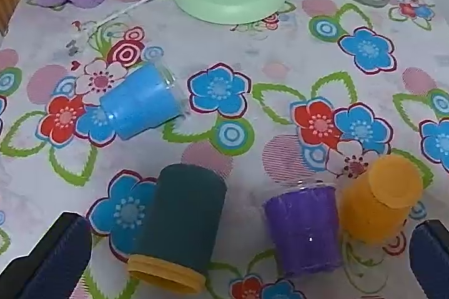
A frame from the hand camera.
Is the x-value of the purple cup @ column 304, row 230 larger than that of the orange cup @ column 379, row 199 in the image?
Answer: no
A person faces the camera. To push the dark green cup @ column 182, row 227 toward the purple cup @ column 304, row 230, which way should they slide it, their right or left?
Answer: left
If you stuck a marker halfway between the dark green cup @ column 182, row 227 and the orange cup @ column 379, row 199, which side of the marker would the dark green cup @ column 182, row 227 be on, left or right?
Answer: left
